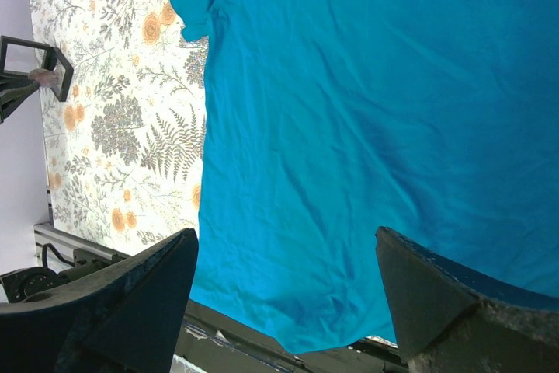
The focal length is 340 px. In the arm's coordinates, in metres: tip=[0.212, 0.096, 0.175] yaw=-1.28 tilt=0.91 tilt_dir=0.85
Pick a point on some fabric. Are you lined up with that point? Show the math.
Fabric: pixel (411, 116)
Spot straight below the gripper: (399, 189)
Gap right in the picture ≈ 0.008 m
Gap up in the picture ≈ 0.060 m
Picture right, in the arm's axes = (cos(yaw), sin(yaw)) = (cos(-1.28), sin(-1.28)) = (0.287, -0.958)
Picture up, in the arm's axes = (-sin(yaw), cos(yaw)) = (0.958, 0.287)
Move = gap right · picture right + gap up · picture up = 0.008 · (0.287, -0.958) + 0.060 · (0.958, 0.287) = (0.060, 0.010) m
Target = tip + move = (0.212, 0.096) + (0.060, 0.010) = (0.272, 0.106) m
Distance to move = √(0.060² + 0.010²) = 0.061 m
Lined up (within 0.02 m)? 0.061 ≥ 0.02, so no
